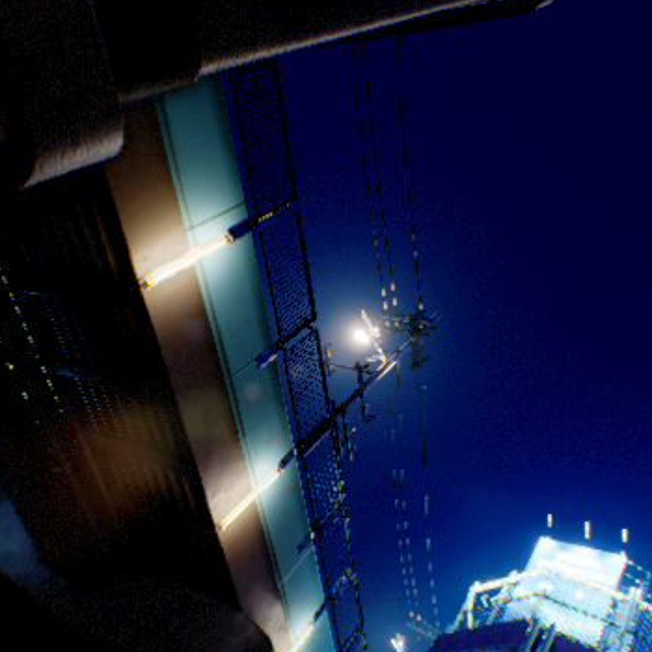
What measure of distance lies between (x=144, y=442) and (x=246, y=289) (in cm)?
378

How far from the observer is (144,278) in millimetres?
8750

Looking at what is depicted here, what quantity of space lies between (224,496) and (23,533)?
24.8ft

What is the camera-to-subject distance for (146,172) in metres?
8.60

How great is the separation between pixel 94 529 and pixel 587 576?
15737 mm

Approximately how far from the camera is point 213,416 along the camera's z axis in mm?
10495

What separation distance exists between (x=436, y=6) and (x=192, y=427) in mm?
10268

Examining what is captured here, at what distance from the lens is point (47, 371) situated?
36.1 ft

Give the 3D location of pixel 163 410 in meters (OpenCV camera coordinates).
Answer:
(-3.06, 1.62, 10.66)

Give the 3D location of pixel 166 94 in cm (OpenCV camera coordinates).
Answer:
(-217, -302, 809)

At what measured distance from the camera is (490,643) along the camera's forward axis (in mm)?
16783

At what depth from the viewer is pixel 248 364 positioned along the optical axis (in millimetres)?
11059

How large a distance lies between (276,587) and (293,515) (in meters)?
1.75

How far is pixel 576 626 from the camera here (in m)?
17.8

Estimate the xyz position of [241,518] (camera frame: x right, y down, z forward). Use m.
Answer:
(-1.77, 3.95, 11.62)

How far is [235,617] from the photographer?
11.9m

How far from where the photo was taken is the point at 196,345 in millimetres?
9906
